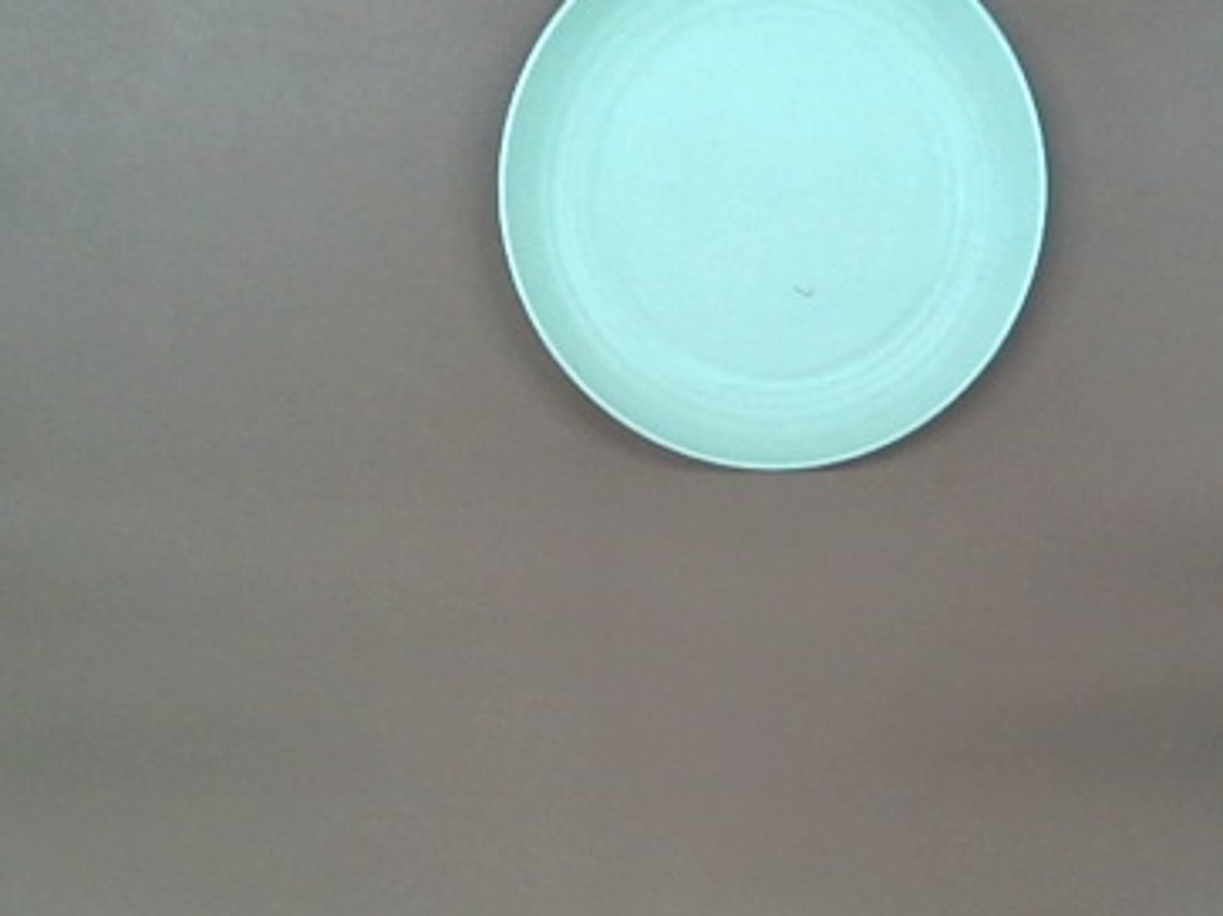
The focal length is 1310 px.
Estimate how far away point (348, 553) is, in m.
0.604
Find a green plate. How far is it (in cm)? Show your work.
Pixel: (769, 166)
Endpoints: (500, 186), (1046, 186)
Apparent size = 1046 - 500 = 546 px
Physical size ≈ 23.0 cm
Depth = focal length × physical size / apparent size = 1310 × 23.0 / 546 = 55.2 cm
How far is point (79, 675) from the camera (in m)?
0.617
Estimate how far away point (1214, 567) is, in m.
0.608
